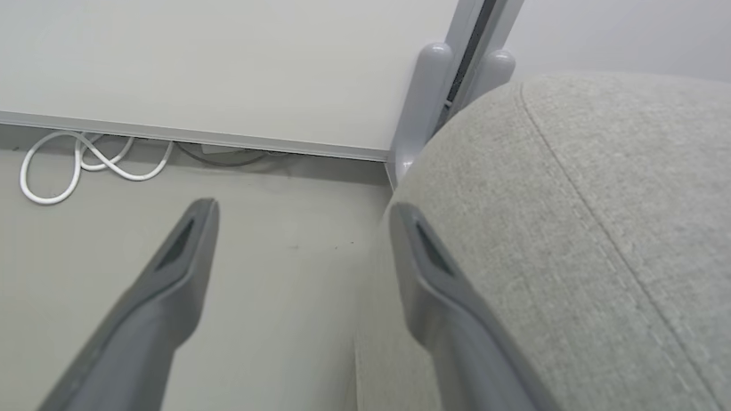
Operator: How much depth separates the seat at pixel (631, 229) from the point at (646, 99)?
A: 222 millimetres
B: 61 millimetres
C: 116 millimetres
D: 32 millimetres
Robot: B: 61 millimetres
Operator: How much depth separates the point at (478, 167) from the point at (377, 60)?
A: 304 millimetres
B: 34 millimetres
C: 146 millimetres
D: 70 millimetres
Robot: A: 304 millimetres
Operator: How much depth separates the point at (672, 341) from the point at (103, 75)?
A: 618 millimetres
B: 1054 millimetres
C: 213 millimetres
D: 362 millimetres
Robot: D: 362 millimetres
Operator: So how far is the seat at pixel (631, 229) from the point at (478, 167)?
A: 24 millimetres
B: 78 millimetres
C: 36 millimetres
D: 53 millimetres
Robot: B: 78 millimetres
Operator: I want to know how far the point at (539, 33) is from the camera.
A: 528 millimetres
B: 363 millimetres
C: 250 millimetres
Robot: A: 528 millimetres
